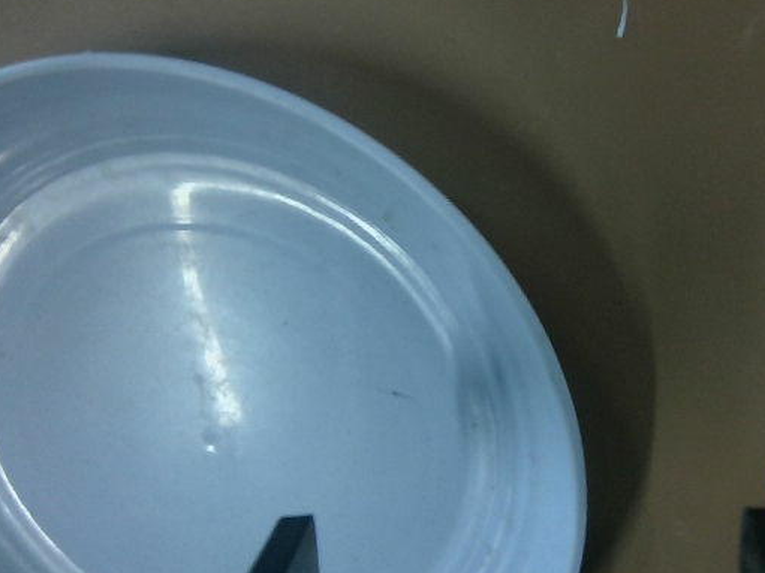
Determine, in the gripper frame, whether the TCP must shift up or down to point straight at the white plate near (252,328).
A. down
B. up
B

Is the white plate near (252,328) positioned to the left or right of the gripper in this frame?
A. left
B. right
A

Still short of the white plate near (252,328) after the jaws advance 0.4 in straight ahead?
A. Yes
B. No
A

